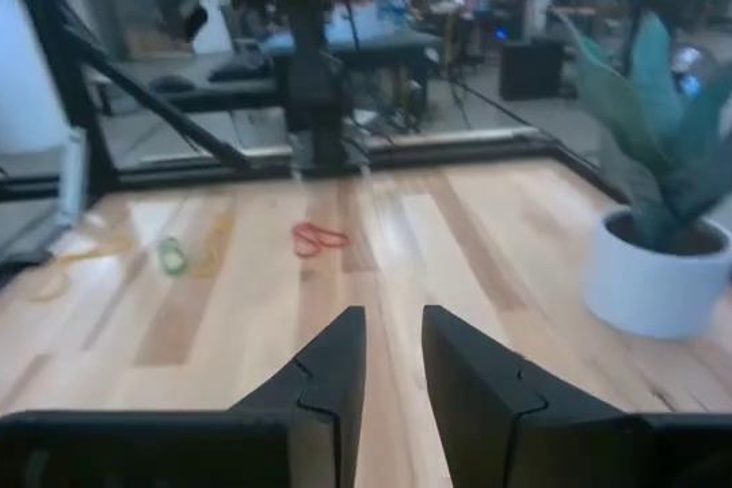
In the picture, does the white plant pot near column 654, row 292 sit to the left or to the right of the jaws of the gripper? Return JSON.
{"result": "right"}

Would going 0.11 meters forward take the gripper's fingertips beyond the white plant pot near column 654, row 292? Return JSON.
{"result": false}

